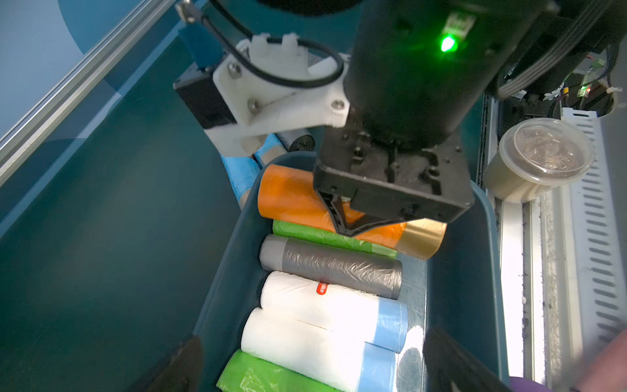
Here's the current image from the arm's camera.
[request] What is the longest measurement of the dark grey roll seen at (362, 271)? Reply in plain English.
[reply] 15.4 cm or so.
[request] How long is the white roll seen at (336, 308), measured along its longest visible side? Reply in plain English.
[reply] It's 14.4 cm long.
